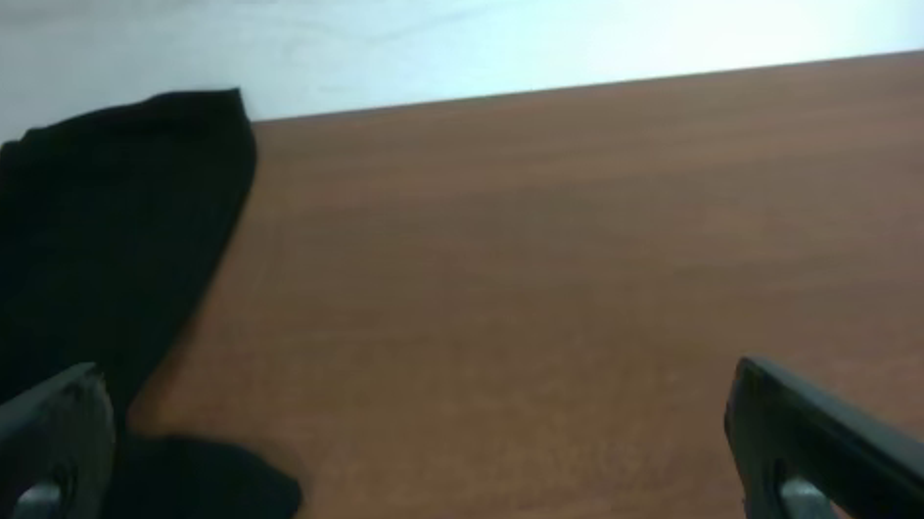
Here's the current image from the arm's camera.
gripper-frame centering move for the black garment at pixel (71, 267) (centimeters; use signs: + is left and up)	(23.9, -17.5)
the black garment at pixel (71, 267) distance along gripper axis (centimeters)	28.3
